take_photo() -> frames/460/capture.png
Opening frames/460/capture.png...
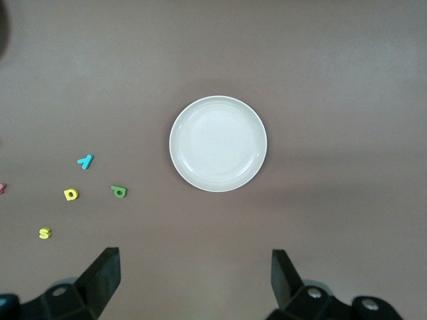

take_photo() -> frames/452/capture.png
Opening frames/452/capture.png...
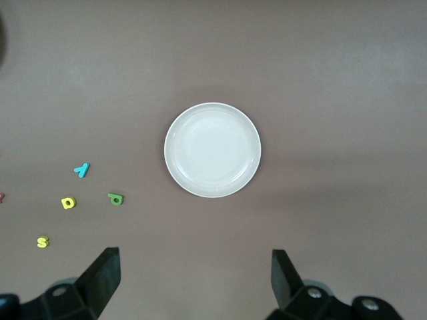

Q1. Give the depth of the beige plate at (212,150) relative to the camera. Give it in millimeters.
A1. approx. 549 millimetres

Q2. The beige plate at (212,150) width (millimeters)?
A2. approx. 198 millimetres

